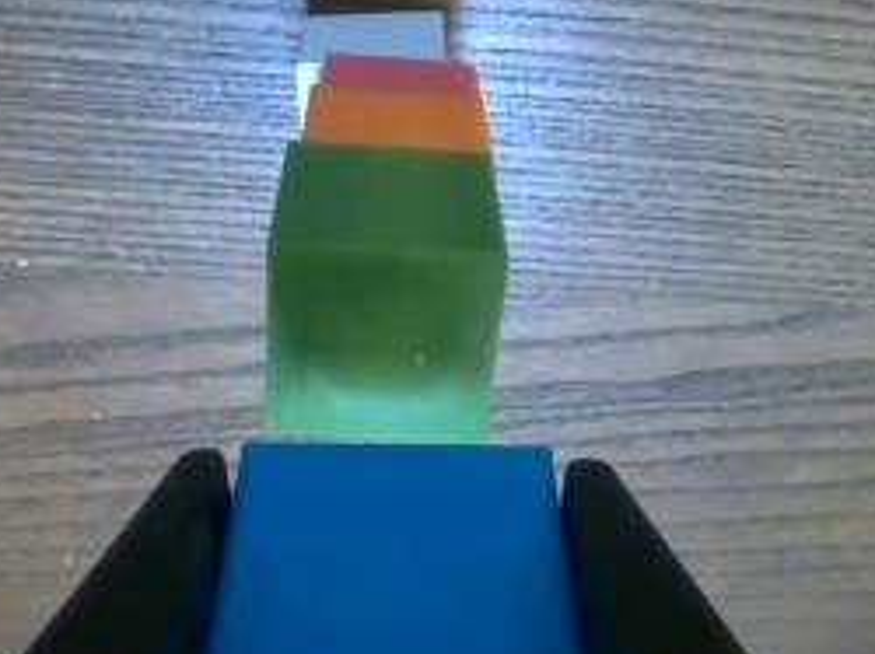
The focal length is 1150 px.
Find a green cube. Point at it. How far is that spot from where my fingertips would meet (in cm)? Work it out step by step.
Where the fingertips would meet: pixel (390, 521), depth ≈ 9.9 cm
Green cube: pixel (386, 250), depth ≈ 12.7 cm
Ahead = object depth - fingertip depth = 12.7 - 9.9 = 2.8 cm
Right of the fingertips ≈ 0.0 cm
Down from the fingertips ≈ -2.2 cm
Distance = √(ahead² + right² + down²) = √(2.8² + 0.0² + (-2.2)²) = 3.6 cm
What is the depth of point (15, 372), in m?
0.252
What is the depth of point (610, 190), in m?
0.234
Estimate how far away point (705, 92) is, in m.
0.225
